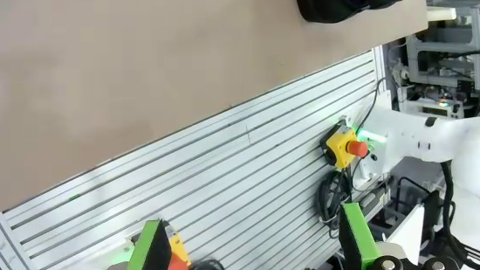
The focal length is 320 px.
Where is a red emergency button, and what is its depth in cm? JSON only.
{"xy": [357, 148], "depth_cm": 71.7}
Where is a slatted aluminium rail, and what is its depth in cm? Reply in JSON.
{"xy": [231, 179], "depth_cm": 63.0}
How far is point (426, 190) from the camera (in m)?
2.617
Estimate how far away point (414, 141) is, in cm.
72.6
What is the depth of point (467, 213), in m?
2.628
